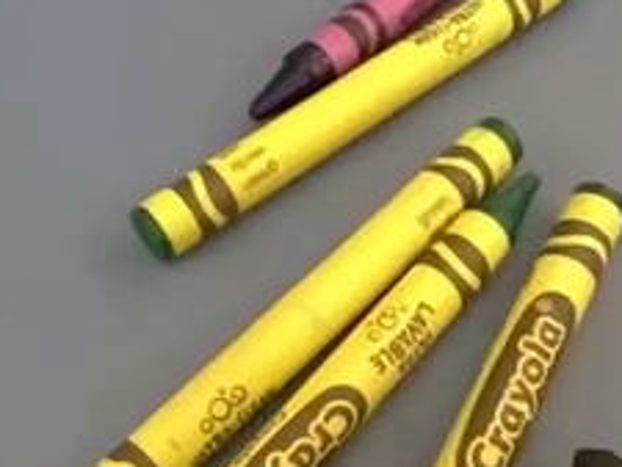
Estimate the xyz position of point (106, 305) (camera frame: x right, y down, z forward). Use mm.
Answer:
(-27, 10, 120)

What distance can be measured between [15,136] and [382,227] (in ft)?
0.19

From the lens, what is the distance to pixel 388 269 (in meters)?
0.12

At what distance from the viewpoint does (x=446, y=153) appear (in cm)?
12.5

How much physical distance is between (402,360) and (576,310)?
2.4 cm

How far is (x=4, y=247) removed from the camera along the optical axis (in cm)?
12.5

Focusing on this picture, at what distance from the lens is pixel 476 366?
114mm

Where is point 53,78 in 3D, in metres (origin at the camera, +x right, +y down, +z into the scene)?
(-0.039, -0.023, 0.141)

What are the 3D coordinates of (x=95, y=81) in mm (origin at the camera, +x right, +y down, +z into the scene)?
(-32, -22, 140)

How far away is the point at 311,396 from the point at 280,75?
5.1cm

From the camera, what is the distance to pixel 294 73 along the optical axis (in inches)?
5.25

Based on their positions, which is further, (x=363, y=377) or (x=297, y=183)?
(x=297, y=183)

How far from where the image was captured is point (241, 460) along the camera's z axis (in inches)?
4.02

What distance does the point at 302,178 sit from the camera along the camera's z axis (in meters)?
0.13

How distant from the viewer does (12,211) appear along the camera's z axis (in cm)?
12.8

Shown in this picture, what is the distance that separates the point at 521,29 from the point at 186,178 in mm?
60

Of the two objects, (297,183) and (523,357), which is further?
(297,183)

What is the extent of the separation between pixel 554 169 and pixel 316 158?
0.04 m

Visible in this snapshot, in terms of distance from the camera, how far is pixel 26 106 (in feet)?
0.45

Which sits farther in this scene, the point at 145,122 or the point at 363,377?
the point at 145,122
